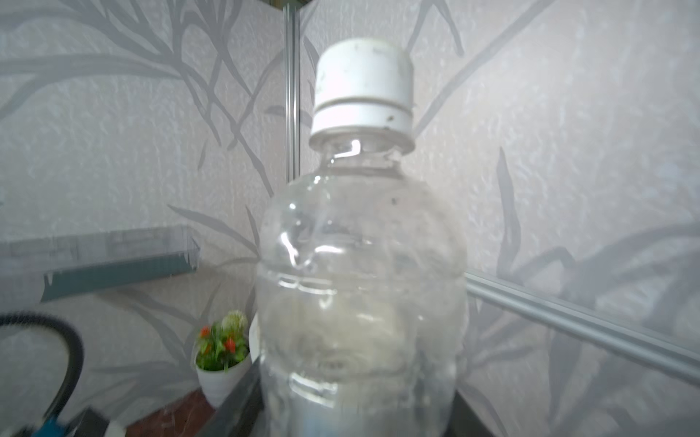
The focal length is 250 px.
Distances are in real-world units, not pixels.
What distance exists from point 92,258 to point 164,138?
0.914 ft

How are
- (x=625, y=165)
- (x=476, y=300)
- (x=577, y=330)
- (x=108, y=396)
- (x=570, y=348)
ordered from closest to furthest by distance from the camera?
(x=625, y=165)
(x=577, y=330)
(x=570, y=348)
(x=476, y=300)
(x=108, y=396)

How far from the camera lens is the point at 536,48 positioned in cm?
33.9

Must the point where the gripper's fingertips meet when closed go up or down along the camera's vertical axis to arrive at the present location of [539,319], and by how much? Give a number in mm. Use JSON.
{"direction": "down", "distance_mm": 82}

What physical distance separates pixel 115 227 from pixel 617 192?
2.826 feet

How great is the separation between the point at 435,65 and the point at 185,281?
0.740 meters

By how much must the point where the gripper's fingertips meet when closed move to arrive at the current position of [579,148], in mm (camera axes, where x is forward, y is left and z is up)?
(228, -313, 139)

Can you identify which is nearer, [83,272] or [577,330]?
[577,330]

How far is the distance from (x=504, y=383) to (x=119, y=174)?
2.741 feet

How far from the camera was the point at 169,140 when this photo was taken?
0.567 metres

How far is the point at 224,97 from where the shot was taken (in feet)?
2.050

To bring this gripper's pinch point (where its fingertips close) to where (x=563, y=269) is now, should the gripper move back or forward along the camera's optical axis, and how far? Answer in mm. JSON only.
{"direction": "forward", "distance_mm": 254}

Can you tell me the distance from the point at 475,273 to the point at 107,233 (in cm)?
73.8

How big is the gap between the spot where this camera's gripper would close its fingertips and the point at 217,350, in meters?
0.574

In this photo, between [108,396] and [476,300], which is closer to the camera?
[476,300]

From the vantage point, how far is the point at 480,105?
39.7 cm

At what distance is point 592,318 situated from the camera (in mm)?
315

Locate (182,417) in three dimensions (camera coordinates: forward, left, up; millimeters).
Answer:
(565, 364, -425)

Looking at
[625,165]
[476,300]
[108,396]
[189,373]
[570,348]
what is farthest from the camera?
[189,373]

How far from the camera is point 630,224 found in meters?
0.298

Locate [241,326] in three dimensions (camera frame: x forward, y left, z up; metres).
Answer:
(0.646, 0.259, -0.262)

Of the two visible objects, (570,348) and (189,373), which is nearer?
(570,348)

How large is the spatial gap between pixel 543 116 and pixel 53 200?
2.762 ft

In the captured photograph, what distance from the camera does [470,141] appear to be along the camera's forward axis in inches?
16.34

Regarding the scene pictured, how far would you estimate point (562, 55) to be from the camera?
0.322 m

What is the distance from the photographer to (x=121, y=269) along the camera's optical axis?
0.484m

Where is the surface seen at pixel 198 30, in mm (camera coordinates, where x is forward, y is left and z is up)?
(564, 326, 408)
